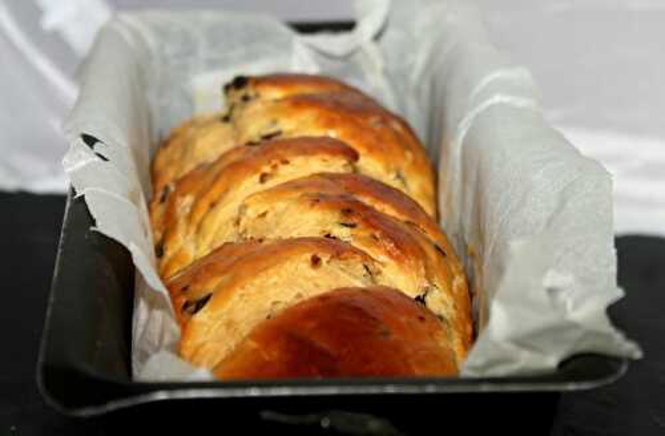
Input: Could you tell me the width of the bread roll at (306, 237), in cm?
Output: 9.3 centimetres
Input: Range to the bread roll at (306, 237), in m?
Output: 0.448 metres
